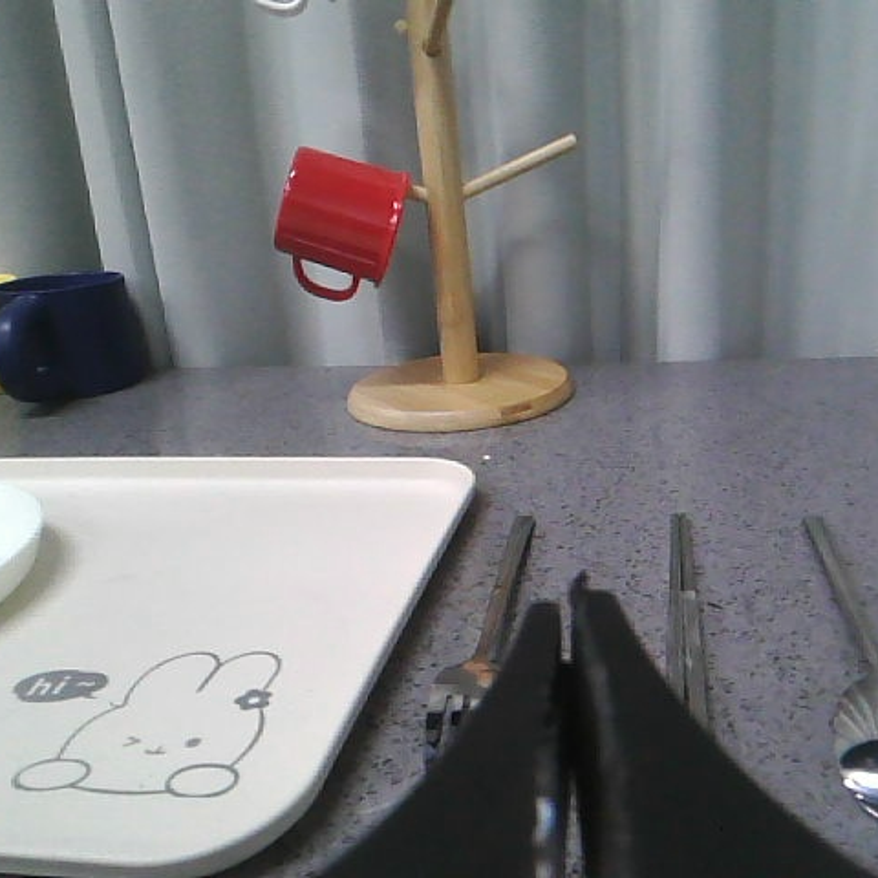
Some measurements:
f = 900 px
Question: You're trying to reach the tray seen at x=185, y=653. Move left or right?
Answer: Left

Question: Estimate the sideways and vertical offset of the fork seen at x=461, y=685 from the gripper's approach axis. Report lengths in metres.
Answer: Left by 0.032m, down by 0.096m

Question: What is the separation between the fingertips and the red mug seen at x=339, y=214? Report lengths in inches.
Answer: About 17.6in

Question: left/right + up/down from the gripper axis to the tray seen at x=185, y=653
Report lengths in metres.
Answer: Left by 0.136m, down by 0.122m

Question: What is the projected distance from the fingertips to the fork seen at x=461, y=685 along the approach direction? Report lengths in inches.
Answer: About 4.9in

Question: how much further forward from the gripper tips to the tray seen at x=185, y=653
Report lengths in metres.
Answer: About 0.175m

